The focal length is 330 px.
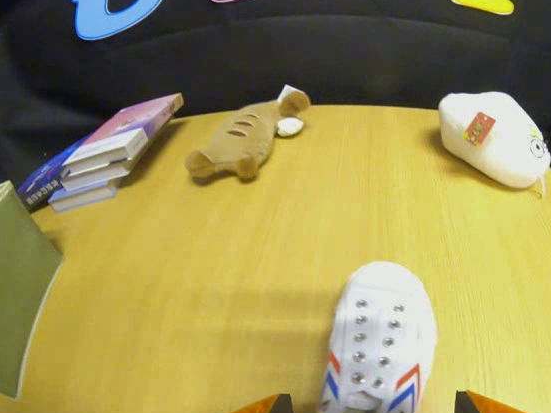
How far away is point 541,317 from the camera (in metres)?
0.22

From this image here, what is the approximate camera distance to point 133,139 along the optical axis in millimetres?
518

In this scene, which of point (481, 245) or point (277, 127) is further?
point (277, 127)

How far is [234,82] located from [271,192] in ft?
1.50

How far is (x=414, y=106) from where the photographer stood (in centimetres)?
72.5

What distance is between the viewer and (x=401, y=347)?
204 mm

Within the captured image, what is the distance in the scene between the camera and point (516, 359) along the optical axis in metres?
0.20

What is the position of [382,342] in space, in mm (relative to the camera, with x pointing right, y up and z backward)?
(75, -113, -210)

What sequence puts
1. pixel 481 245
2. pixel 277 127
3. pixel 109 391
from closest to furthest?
pixel 109 391 < pixel 481 245 < pixel 277 127

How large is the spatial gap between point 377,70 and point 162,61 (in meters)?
0.53

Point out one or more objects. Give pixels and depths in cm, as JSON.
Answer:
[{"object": "tabletop", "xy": [207, 300], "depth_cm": 33.2}]

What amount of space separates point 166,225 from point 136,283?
110mm

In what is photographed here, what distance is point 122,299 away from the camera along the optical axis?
1.180 ft

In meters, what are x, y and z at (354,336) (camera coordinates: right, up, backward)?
(0.056, -0.111, -0.221)

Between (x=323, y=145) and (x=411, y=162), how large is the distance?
0.16 m

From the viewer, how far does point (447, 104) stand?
1.397 ft

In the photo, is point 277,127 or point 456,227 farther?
point 277,127

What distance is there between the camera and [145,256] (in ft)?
1.35
